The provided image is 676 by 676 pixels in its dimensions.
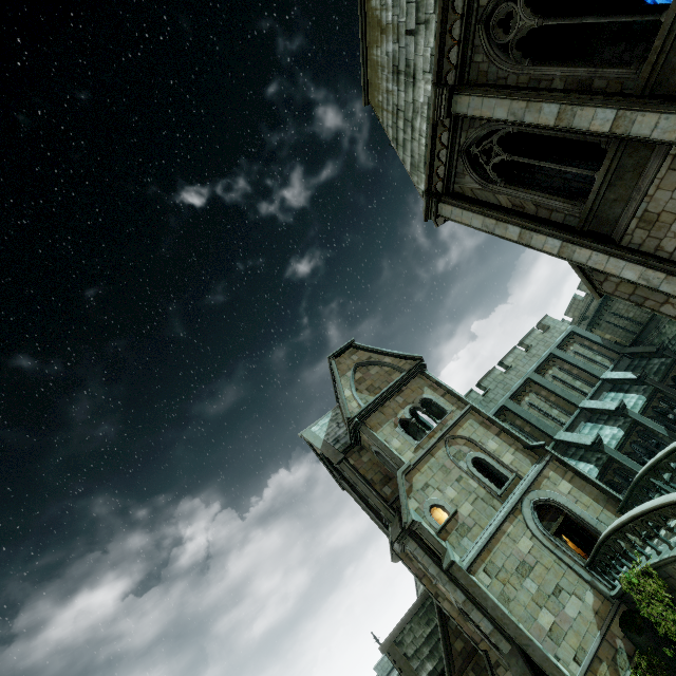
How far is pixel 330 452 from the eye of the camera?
2166 centimetres

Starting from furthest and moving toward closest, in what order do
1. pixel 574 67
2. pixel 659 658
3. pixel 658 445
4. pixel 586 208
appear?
1. pixel 658 445
2. pixel 659 658
3. pixel 586 208
4. pixel 574 67

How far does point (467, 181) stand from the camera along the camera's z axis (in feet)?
39.9

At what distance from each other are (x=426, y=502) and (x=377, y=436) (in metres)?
4.13

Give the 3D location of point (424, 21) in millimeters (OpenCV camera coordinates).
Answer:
(2686, -9871, 10547)

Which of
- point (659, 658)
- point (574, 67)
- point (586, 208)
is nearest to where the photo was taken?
point (574, 67)

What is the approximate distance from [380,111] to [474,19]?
6.42 metres

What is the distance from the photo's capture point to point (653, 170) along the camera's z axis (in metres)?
8.25

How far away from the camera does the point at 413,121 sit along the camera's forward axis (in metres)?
12.8

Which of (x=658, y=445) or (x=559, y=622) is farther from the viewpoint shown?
(x=658, y=445)

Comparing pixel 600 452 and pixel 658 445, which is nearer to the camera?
pixel 600 452

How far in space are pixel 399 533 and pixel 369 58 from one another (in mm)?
22667

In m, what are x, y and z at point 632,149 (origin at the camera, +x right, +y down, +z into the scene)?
(7.36, -4.72, 8.45)

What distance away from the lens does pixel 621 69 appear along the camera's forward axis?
25.7 ft

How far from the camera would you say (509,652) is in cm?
1423

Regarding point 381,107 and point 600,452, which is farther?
point 600,452

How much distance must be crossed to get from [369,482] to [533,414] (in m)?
11.7

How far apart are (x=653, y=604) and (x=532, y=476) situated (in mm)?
5595

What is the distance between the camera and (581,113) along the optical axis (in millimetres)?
8297

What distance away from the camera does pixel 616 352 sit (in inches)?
969

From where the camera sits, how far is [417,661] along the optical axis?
68.2 ft

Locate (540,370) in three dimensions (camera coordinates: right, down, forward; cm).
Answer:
(1453, 231, 2428)

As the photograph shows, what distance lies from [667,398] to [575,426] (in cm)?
556
